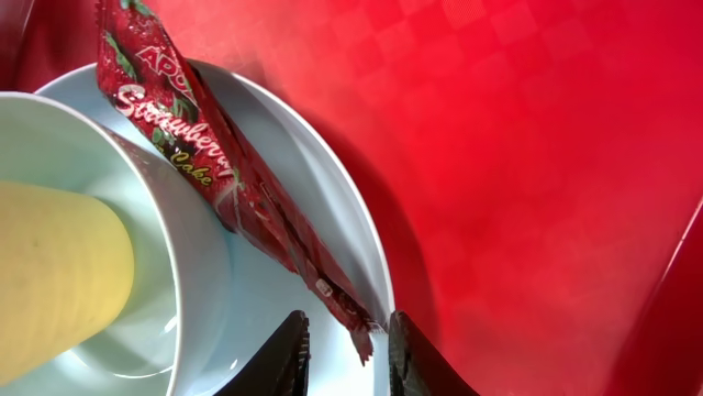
[request] If I flick the small blue bowl near (180, 253) sideways toward whichever left-or-right border of the image is closest, does it go right or left?
[reply] Left.
[request] Using the usual image convention with the origin at the top-left corner, which has a greater row index: the red shiny wrapper near (237, 180) or the yellow cup near (55, 274)?
[reply] The yellow cup.
